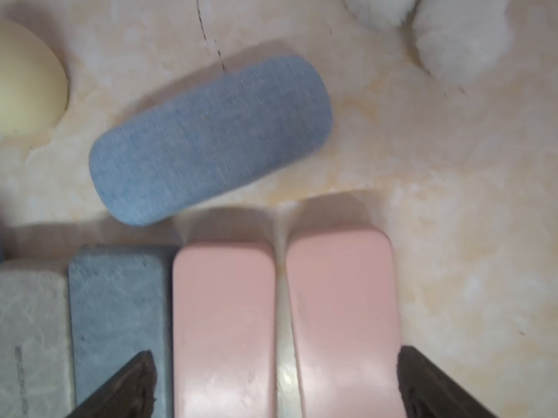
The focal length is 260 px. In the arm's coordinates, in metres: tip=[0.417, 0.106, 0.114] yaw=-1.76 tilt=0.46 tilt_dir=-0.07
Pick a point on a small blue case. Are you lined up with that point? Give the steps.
Small blue case: at (204, 143)
Where the gripper would land: (281, 296)
Offset right in the picture ≈ -0.049 m
Offset up in the picture ≈ 0.100 m
Picture right, in the arm's axes = (cos(yaw), sin(yaw)) = (cos(-1.76), sin(-1.76)) = (-0.188, -0.982)
Picture up, in the arm's axes = (-sin(yaw), cos(yaw)) = (0.982, -0.188)
Move = offset right · picture right + offset up · picture up = -0.049 · (-0.188, -0.982) + 0.100 · (0.982, -0.188) = (0.107, 0.029) m
Goal = tip + move = (0.417, 0.106) + (0.107, 0.029) = (0.524, 0.135) m
Distance to move = √(0.107² + 0.029²) = 0.111 m
Lined up (within 0.02 m)? 0.111 ≥ 0.02, so no
